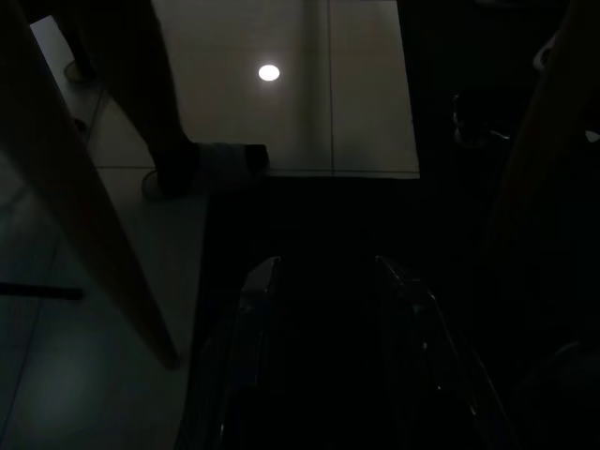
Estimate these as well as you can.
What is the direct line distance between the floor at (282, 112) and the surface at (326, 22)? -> 13.2 in
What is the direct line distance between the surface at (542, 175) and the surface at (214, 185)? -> 24.0 in
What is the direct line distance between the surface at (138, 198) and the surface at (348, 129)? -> 20.3 in
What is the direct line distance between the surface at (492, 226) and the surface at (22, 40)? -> 26.3 in
